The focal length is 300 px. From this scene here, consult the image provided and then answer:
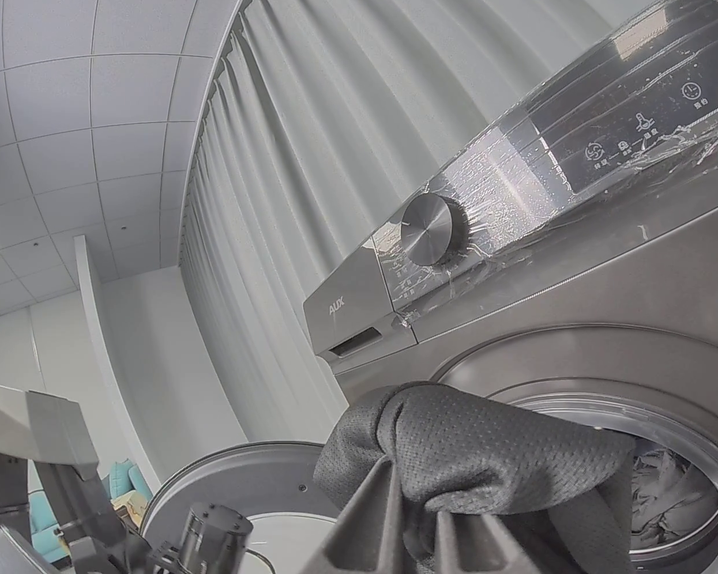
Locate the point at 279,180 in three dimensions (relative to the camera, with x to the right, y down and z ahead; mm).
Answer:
(-384, -502, 1386)

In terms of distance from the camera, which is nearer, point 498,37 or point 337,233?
point 498,37

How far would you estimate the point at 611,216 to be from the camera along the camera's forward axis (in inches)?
5.39

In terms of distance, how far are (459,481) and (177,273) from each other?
490.1 centimetres

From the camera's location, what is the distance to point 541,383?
8.28 inches

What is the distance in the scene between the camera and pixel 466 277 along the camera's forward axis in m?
0.226

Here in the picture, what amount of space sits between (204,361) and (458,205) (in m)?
4.312

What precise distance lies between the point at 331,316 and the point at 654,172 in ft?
1.212

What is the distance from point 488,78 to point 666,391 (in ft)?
2.584

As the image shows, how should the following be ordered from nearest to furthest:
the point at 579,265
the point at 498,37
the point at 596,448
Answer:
the point at 596,448 < the point at 579,265 < the point at 498,37

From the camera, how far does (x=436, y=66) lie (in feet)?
2.492

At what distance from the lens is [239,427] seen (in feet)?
11.898

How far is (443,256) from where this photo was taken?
223mm

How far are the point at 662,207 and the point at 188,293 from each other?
4.797 meters

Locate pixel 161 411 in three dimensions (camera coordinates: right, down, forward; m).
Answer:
(-2.515, 1.500, 3.309)

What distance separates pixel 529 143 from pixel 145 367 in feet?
14.745

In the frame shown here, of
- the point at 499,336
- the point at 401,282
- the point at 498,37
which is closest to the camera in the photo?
the point at 499,336

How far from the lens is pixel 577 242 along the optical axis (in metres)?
0.157

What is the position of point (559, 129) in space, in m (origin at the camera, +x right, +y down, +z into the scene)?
(0.121, -0.101, 0.149)

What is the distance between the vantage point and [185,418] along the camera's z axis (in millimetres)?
3394

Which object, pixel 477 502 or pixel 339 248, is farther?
pixel 339 248

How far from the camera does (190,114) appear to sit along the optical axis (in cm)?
220.9

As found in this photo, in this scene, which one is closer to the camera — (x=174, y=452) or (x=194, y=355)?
(x=174, y=452)
